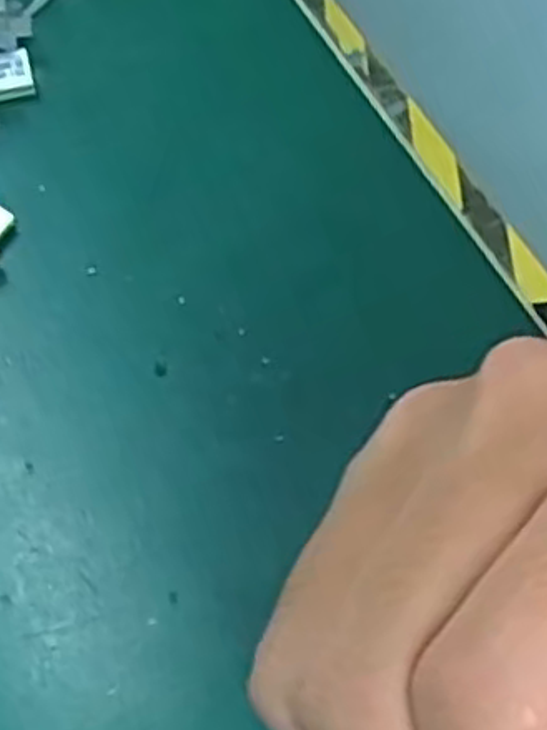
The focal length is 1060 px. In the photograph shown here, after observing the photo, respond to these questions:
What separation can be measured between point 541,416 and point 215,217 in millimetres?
168

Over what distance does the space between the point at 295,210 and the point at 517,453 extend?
166 millimetres

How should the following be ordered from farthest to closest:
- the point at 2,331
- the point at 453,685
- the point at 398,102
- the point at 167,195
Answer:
the point at 398,102 → the point at 167,195 → the point at 2,331 → the point at 453,685

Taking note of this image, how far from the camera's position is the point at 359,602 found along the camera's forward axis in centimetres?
14.1

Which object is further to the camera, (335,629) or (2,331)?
(2,331)

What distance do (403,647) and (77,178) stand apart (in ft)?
0.664

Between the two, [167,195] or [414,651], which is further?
[167,195]

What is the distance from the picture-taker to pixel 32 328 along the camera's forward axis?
27.0 centimetres

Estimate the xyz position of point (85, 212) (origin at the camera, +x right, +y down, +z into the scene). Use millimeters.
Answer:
(-52, -43, 294)

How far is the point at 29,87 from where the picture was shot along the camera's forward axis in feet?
1.028

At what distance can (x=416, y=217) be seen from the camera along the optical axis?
0.952 ft

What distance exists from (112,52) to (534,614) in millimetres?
252

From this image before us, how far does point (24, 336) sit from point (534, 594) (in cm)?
17.5

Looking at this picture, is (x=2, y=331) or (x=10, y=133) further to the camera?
(x=10, y=133)

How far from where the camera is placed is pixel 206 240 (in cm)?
29.2

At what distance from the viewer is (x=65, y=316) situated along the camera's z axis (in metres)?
0.273

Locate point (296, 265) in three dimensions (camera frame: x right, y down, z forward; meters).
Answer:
(0.006, -0.027, 0.288)

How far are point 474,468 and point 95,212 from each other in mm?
179

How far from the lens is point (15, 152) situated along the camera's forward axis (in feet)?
0.984

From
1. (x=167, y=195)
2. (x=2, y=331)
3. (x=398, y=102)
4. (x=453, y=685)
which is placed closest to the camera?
(x=453, y=685)

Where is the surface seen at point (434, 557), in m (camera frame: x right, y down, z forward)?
(0.021, 0.025, 0.137)

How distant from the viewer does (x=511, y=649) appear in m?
0.124

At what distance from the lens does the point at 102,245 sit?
0.286m
